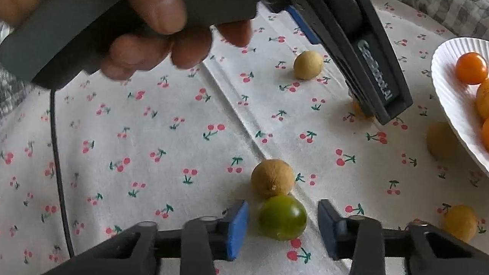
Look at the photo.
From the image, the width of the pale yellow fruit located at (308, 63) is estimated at 0.026 m.
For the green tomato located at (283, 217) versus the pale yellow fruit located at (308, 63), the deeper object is the pale yellow fruit.
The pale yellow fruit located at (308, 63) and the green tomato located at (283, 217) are 0.140 m apart.
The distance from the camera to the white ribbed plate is 0.203 m.
